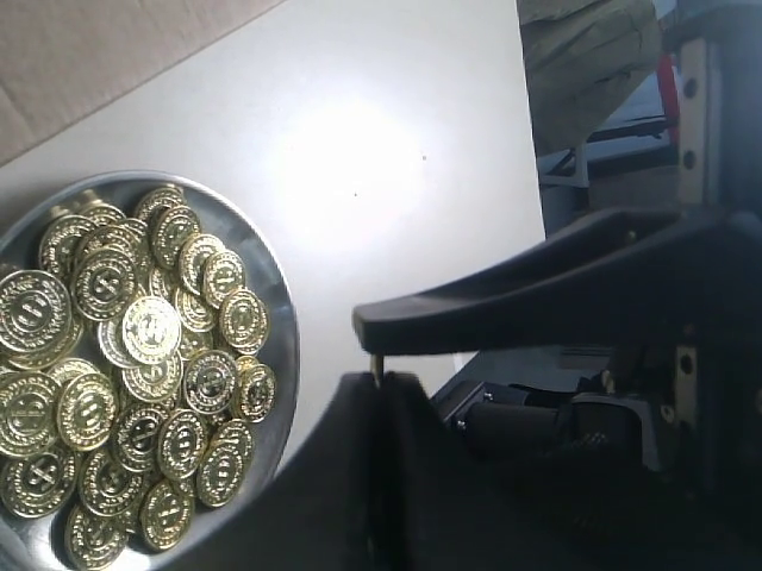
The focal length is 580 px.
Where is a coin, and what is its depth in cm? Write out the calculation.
Position in the image: (38, 482)
Endpoints: (33, 457), (51, 511)
Size in pixels = sqrt((51 - 33)^2 + (511 - 457)^2) = 57 px
Actual size ≈ 2.5 cm
Distance from the camera = focal length * actual size / size in pixels = 580 * 2.5 / 57 = 25.4 cm
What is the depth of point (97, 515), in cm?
26.6
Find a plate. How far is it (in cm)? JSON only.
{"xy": [30, 541], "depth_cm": 24.1}
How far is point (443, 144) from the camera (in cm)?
62.6
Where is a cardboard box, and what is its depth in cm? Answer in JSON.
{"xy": [73, 54], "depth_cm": 16.6}
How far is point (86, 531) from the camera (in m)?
0.261
